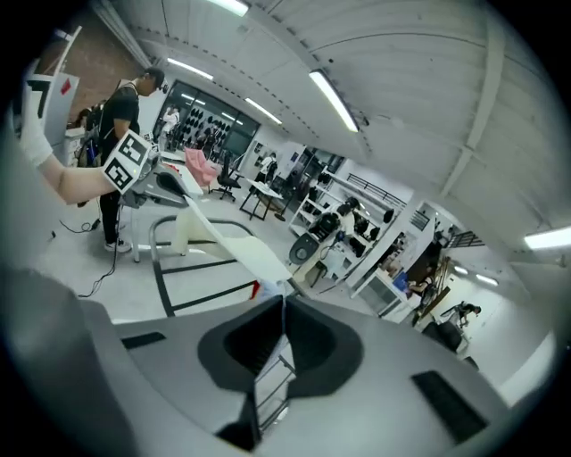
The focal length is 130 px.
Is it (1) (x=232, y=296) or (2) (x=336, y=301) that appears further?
(2) (x=336, y=301)

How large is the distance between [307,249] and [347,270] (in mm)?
1339

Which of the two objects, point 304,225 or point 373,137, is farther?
point 304,225

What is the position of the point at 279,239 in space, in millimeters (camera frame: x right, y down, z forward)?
(-198, 203, 2958)

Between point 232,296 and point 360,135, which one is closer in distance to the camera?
point 232,296

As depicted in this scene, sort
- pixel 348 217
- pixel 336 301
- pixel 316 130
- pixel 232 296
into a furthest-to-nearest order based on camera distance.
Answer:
pixel 316 130 > pixel 336 301 > pixel 348 217 > pixel 232 296

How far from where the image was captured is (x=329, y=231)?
1590 millimetres

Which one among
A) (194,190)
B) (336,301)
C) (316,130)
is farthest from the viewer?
(316,130)

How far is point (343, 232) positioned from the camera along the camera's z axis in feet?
5.454

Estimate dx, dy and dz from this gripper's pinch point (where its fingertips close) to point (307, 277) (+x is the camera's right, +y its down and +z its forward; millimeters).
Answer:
(336, 768, 2170)

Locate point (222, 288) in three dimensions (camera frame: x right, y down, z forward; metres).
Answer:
(-0.690, 0.609, 1.256)

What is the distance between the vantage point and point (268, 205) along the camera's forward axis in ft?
10.517

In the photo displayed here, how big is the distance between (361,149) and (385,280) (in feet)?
9.165

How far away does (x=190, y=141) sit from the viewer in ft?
11.850

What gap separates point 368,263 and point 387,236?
0.725 metres

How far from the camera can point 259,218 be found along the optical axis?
10.856 feet

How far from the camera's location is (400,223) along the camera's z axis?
2.308 meters

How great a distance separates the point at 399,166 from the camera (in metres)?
2.366

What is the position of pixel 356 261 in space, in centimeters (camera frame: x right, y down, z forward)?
(131.8, 59.4, 241.7)

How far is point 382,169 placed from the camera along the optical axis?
2.683 m

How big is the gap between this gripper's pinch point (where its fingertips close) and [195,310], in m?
1.292

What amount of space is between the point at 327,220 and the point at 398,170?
8.174 ft

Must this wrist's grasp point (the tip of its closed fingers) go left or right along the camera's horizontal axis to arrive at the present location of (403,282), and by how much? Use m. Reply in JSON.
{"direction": "right", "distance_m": 2.111}

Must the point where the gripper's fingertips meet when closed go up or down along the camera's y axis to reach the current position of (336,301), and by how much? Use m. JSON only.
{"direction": "down", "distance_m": 1.174}

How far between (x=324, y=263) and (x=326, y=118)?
3121mm

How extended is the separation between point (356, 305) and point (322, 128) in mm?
4345

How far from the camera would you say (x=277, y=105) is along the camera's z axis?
113.19 inches
